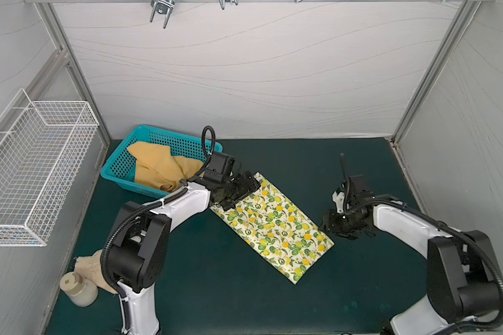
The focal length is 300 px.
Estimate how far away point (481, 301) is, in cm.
46.1
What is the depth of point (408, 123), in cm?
119.1
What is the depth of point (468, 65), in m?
0.907
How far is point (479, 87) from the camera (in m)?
0.858
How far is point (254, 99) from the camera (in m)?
1.128
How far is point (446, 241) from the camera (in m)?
0.485
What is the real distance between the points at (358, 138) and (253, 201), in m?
0.577
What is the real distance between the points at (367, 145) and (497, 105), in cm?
48.1
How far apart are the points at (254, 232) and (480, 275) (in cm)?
57.2
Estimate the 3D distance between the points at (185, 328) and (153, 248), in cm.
42.0
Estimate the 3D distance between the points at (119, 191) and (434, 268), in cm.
94.4
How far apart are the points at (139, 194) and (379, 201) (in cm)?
76.1
